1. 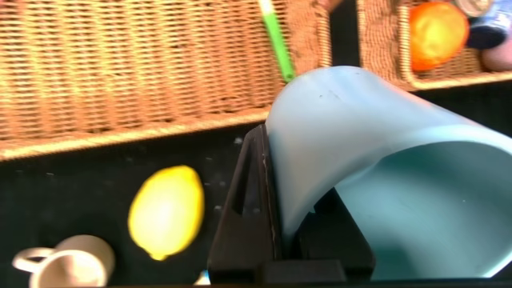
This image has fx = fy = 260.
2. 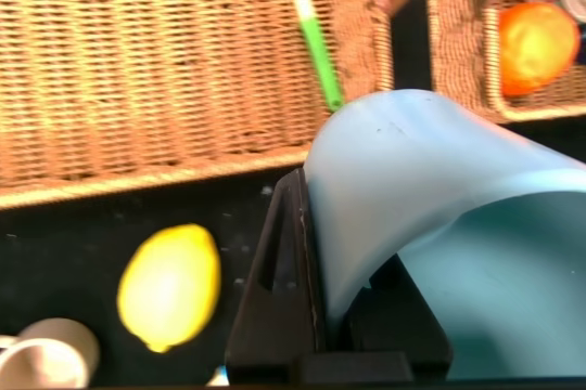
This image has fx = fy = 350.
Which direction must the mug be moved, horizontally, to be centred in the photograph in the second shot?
right

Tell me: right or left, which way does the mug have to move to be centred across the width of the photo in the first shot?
right

